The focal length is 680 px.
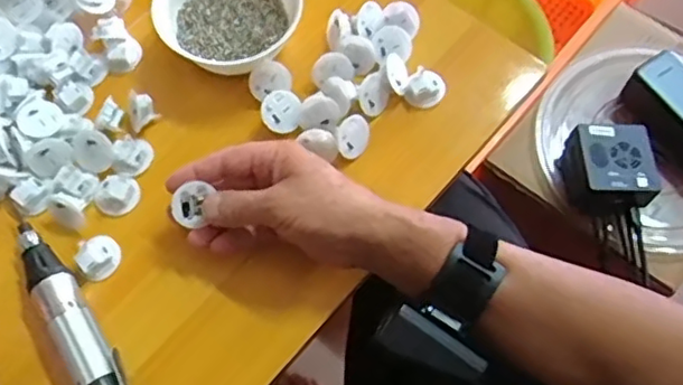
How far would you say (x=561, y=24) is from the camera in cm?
112.4

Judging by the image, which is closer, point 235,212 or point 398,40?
point 235,212

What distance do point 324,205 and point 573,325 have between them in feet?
0.557

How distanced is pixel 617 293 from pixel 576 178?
0.279 meters

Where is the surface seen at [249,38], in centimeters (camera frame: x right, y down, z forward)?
(-7.6, -12.7, 55.8)

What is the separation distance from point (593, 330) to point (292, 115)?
26.5 cm

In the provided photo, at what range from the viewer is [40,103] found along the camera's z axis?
52.7 centimetres

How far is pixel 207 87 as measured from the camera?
564 millimetres

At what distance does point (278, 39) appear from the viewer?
54.3 cm

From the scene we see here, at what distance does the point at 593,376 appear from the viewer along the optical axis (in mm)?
410

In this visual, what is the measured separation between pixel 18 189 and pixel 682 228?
0.620 metres

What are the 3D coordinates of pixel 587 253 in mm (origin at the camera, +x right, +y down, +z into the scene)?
(244, 61, 672)

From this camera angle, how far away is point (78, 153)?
51.9 cm

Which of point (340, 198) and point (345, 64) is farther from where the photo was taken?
point (345, 64)

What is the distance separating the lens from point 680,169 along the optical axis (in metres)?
0.684

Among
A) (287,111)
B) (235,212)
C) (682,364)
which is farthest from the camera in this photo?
(287,111)

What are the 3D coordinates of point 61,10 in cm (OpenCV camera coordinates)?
(-23.1, -15.0, 55.7)

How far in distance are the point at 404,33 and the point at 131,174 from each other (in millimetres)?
244

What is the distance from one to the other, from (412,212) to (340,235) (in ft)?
0.163

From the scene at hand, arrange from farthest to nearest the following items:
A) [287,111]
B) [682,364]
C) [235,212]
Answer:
1. [287,111]
2. [235,212]
3. [682,364]

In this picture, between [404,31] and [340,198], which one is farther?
[404,31]

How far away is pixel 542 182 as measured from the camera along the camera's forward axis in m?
0.695

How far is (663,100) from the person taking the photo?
663 millimetres
